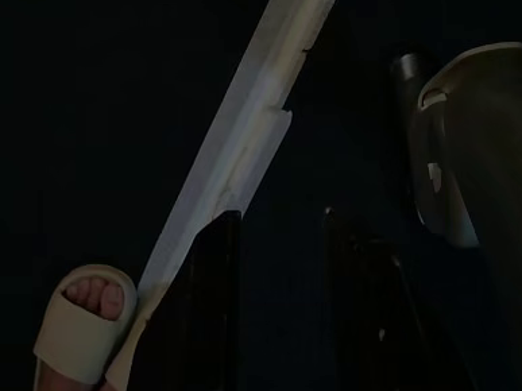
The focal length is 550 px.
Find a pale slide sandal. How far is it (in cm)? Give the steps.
Position in the image: (84, 328)
Opposite edges: (45, 316), (111, 350)
Span in the image = √((111 − 45)² + (350 − 316)²) = 74 px
Real span ≈ 9.5 cm
Depth = focal length × real span ÷ span in the image = 550 × 9.5 ÷ 74 = 70.6 cm
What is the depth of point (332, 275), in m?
0.10
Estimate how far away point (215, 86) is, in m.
0.62
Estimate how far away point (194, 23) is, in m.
0.61
